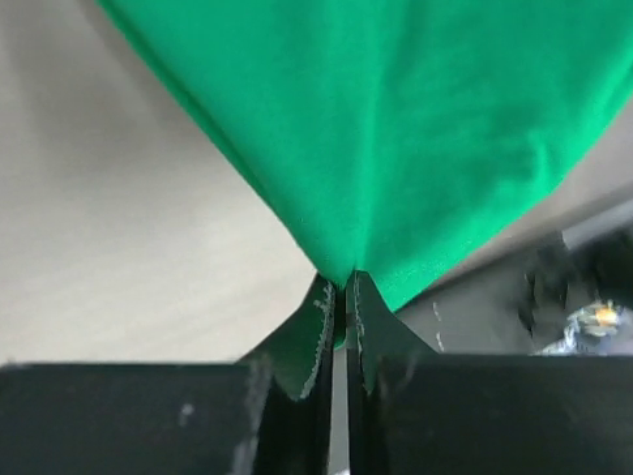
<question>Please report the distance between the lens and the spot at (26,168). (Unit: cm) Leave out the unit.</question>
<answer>20.6</answer>
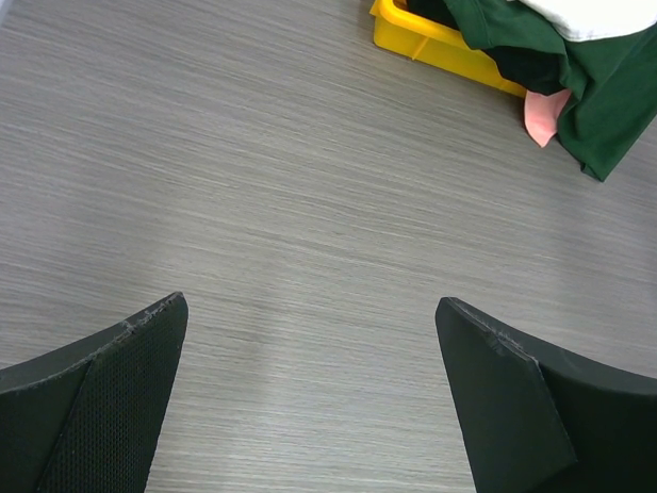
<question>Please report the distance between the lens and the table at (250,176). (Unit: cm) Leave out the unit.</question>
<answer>40.3</answer>
